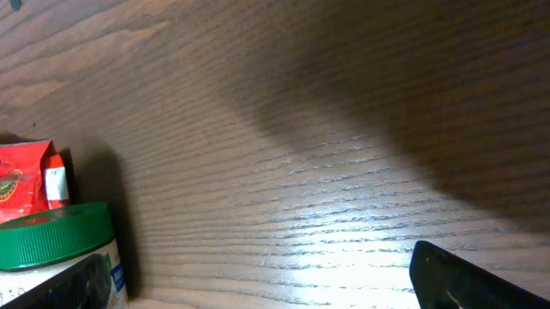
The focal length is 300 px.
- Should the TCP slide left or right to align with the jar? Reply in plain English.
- To line up with the jar, the gripper must shift left.
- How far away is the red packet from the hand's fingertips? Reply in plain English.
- The red packet is located 22.8 cm from the end effector's fingertips.
